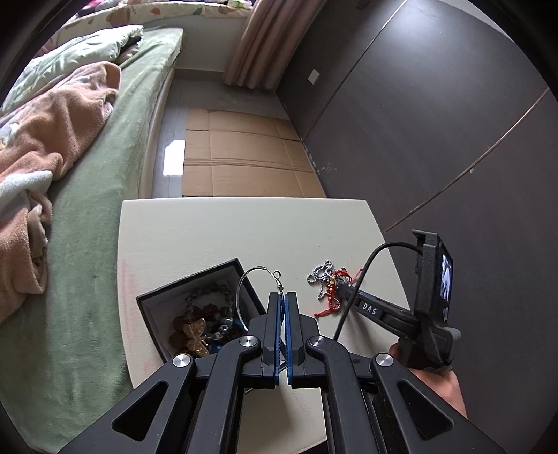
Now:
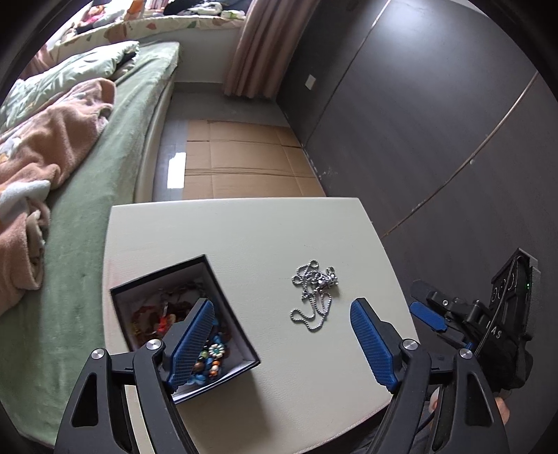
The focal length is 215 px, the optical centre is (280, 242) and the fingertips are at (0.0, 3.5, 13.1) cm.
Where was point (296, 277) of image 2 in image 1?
[311, 276]
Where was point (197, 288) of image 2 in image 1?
[220, 290]
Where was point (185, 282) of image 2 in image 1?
[209, 284]
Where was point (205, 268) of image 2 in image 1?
[235, 271]
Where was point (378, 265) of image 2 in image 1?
[385, 266]
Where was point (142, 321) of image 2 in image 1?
[165, 327]
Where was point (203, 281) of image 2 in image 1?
[228, 283]
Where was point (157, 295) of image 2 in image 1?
[180, 298]
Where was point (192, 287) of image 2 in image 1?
[214, 290]
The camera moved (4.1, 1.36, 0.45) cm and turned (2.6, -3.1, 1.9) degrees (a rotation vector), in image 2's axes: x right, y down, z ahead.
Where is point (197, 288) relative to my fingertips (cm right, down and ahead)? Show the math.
Match in image 1: (220, 290)
Lens distortion: too large to triangulate
Estimated depth ~ 21.4 cm
Right of the camera ~ -8.9 cm
Down from the camera ~ 4.8 cm
Offset = (right, down, depth) - fingertips = (-8.9, 4.8, 21.4) - (0.0, 3.5, 13.1) = (-8.9, 1.3, 8.3) cm
Between the fingers? no
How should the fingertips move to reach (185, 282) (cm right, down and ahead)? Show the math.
Match in image 1: (209, 284)
Lens distortion: too large to triangulate
Estimated depth ~ 20.7 cm
Right of the camera ~ -10.0 cm
Down from the camera ~ 4.1 cm
Offset = (right, down, depth) - fingertips = (-10.0, 4.1, 20.7) - (0.0, 3.5, 13.1) = (-10.0, 0.6, 7.6) cm
Between the fingers? no
